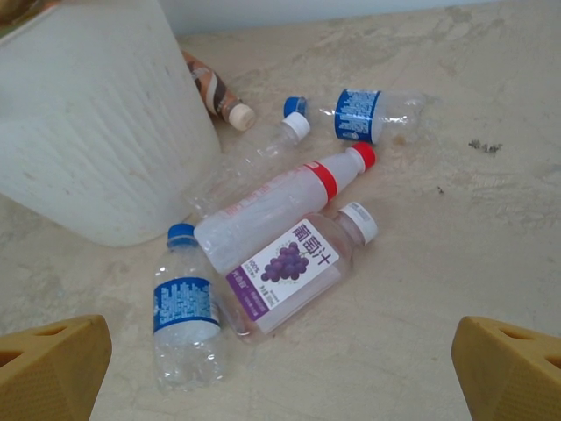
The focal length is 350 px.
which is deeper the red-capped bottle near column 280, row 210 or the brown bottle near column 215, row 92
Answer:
brown bottle
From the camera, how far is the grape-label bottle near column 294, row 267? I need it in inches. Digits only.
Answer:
11.9
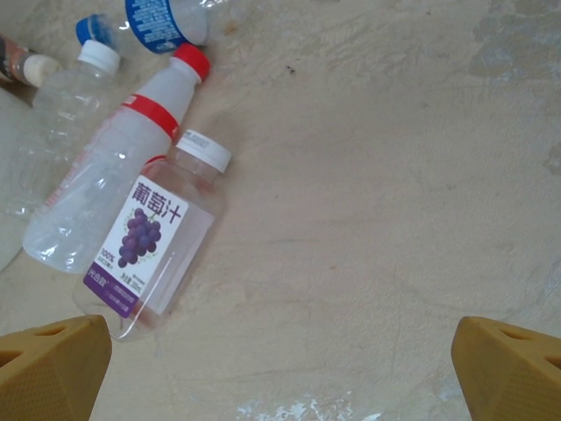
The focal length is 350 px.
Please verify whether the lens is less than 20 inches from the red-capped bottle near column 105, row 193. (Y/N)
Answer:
Y
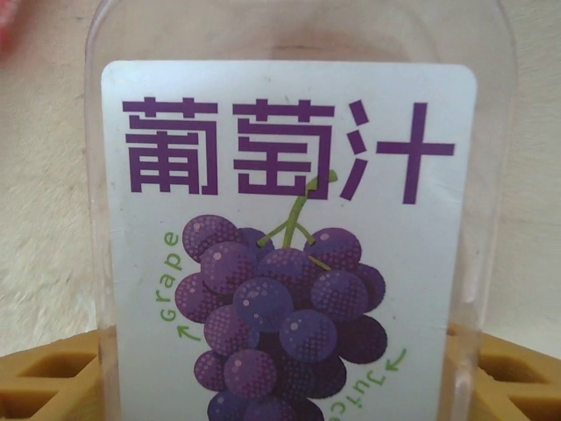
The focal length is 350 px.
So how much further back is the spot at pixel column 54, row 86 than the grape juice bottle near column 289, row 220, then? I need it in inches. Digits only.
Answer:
2.1
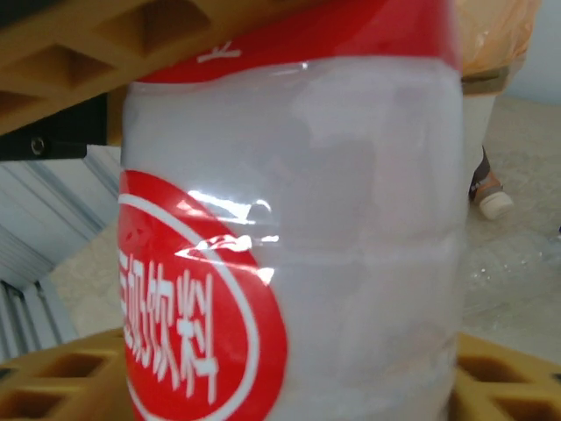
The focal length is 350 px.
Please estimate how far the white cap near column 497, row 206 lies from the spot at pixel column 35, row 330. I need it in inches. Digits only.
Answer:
26.2
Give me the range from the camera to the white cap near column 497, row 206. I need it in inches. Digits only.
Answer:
15.6
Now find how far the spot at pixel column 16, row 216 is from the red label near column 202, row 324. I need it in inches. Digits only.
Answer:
26.9
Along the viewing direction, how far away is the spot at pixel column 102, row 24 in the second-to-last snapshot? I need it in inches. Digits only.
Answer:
4.0
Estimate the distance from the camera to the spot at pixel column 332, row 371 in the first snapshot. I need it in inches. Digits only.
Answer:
11.4
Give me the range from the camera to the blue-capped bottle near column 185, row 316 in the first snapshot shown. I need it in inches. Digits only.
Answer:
11.3
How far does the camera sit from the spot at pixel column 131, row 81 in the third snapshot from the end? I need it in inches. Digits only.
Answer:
13.2
